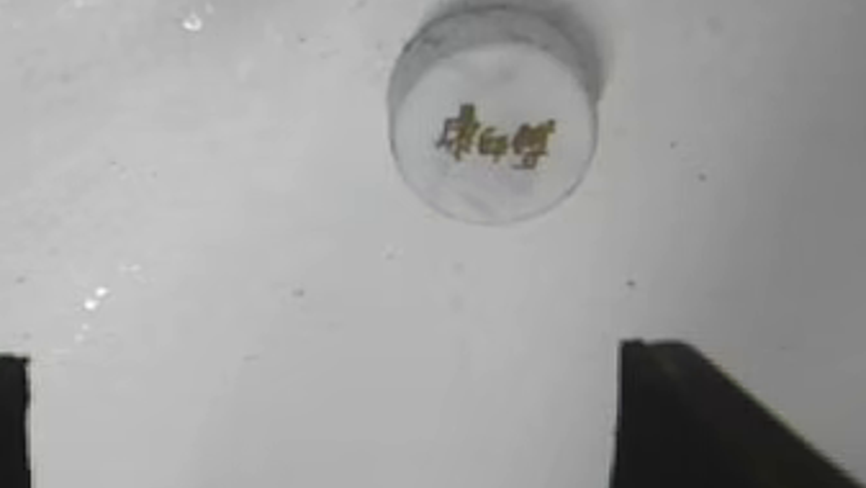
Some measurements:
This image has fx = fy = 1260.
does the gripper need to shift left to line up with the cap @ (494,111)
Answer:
No.
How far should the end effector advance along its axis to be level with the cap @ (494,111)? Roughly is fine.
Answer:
6 centimeters.
